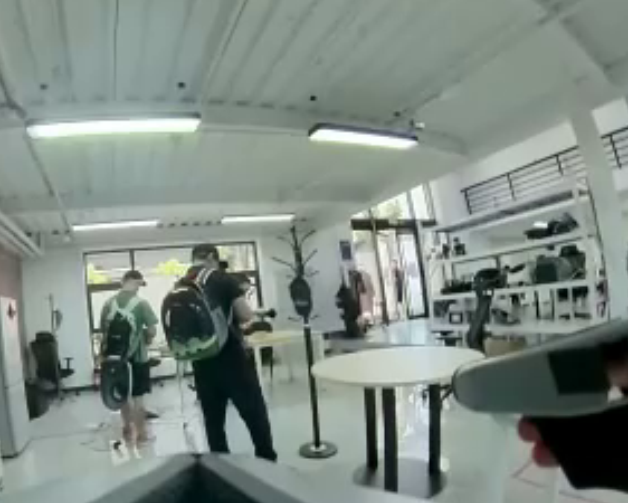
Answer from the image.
nearer item, the point at 474,224 vs the point at 193,329: The point at 193,329.
estimated depth of the point at 132,162: 317 cm.
spatial distance the point at 141,450 to the point at 132,162: 285 cm.
nearer of the point at 394,454 and the point at 356,472: The point at 394,454.
depth of the point at 112,392: 208 cm.
depth to the point at 141,450: 220 cm.
